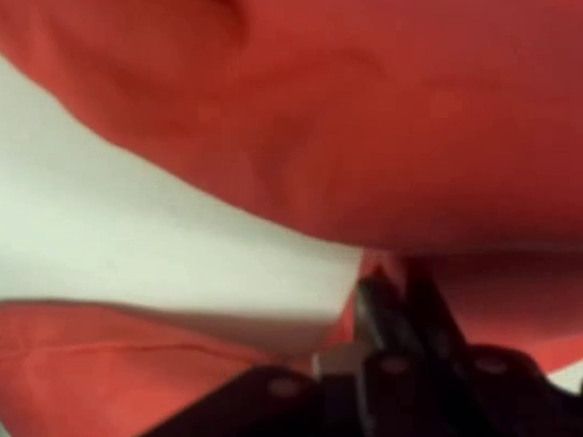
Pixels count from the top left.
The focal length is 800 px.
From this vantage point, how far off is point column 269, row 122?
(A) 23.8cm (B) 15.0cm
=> B
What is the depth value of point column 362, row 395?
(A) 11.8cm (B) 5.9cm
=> A
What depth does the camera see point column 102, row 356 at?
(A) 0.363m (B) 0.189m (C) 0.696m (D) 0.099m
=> B
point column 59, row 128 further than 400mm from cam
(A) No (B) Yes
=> A
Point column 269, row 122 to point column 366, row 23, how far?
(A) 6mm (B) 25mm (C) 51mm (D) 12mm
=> B
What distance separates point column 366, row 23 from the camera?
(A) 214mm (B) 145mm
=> B
